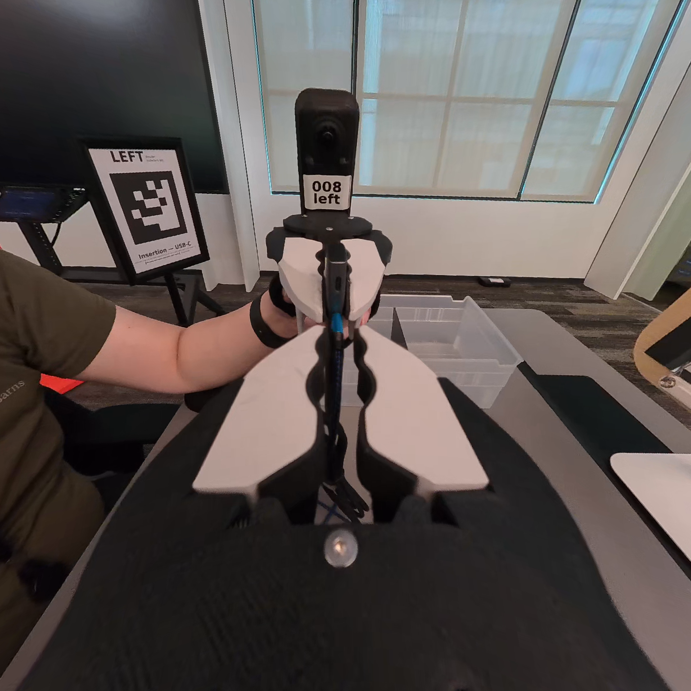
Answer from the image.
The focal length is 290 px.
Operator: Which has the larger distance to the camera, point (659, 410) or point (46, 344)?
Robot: point (659, 410)
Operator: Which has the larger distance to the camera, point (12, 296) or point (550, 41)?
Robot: point (550, 41)
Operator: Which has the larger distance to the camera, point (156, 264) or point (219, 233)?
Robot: point (219, 233)
